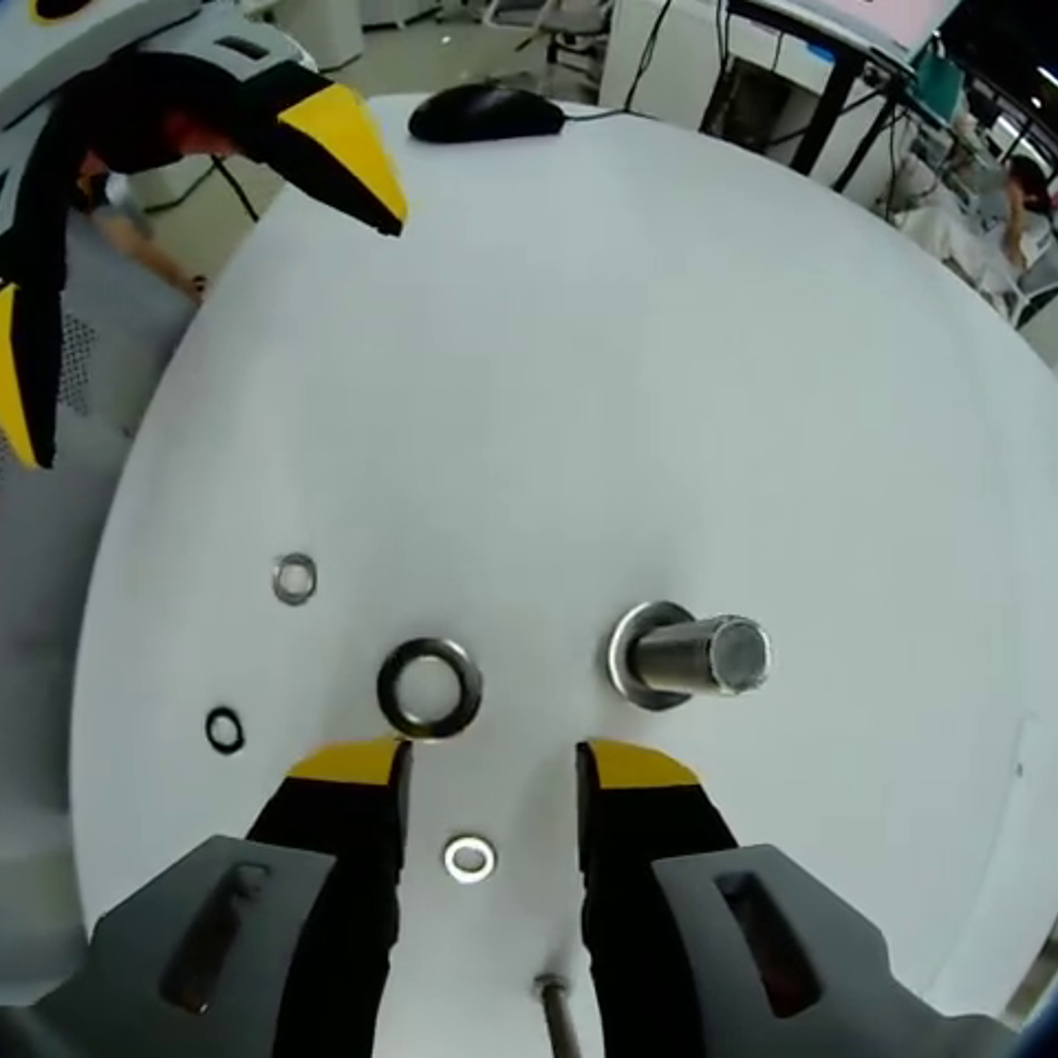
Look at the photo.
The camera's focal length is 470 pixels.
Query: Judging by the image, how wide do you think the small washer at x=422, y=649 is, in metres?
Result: Roughly 0.035 m.
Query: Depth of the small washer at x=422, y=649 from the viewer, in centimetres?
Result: Depth: 15.5 cm.
